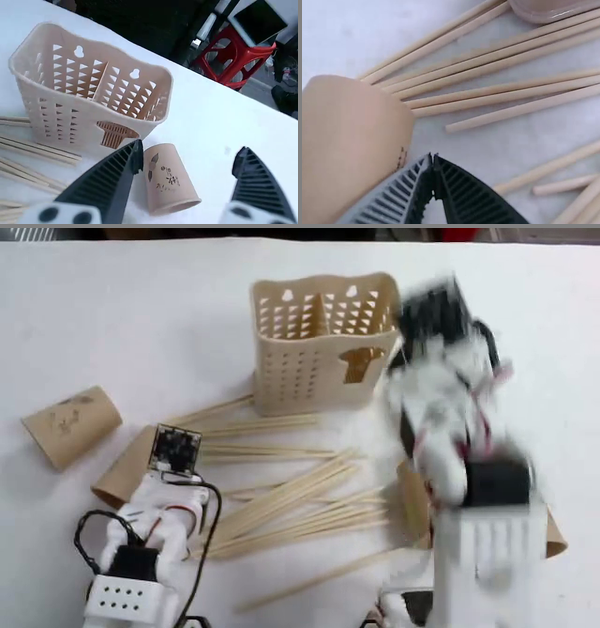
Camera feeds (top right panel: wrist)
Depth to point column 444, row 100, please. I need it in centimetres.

17.4 centimetres

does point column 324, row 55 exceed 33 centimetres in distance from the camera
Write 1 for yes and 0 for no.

0

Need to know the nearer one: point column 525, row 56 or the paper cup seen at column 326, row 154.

the paper cup seen at column 326, row 154

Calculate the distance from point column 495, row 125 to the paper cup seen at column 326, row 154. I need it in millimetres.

97 millimetres

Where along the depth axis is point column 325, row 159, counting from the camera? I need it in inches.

4.3 inches

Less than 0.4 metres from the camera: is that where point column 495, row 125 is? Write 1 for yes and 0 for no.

1

